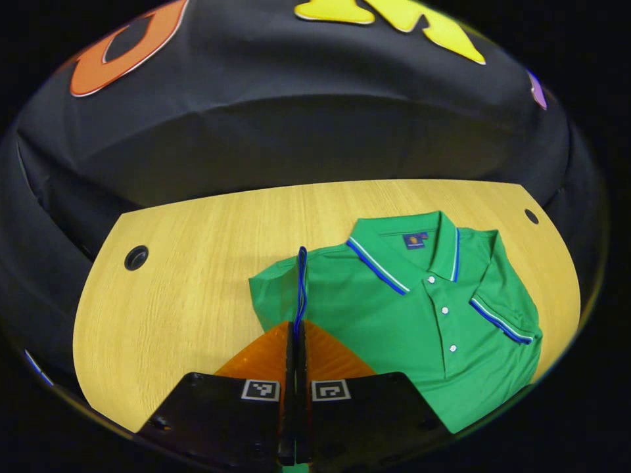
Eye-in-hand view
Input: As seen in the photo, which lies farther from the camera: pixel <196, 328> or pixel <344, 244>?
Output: Pixel <344, 244> is the more distant one.
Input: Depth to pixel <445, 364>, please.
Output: Looks like 14.6 cm.
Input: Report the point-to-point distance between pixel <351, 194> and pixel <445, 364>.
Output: About 29.5 cm, straight-line.
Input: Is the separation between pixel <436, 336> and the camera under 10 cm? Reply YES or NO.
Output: NO.
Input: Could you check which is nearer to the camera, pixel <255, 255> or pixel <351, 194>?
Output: The nearer one is pixel <255, 255>.
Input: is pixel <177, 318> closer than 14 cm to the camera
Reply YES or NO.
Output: NO.
